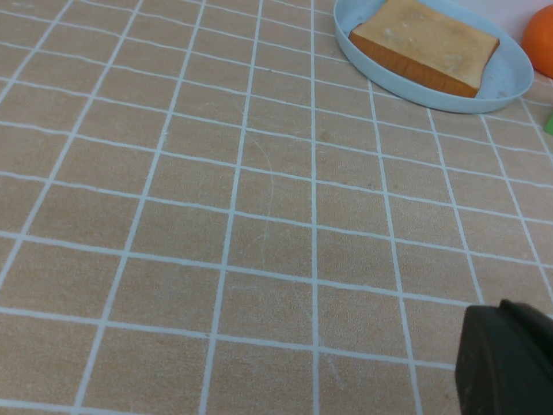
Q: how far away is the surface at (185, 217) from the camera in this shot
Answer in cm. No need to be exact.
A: 28 cm
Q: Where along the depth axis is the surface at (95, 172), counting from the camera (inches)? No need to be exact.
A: 11 in
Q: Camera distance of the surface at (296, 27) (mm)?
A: 456 mm
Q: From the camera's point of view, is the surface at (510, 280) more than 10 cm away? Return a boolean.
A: true
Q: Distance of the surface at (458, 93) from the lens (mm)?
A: 424 mm
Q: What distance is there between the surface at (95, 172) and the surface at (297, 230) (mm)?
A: 115 mm
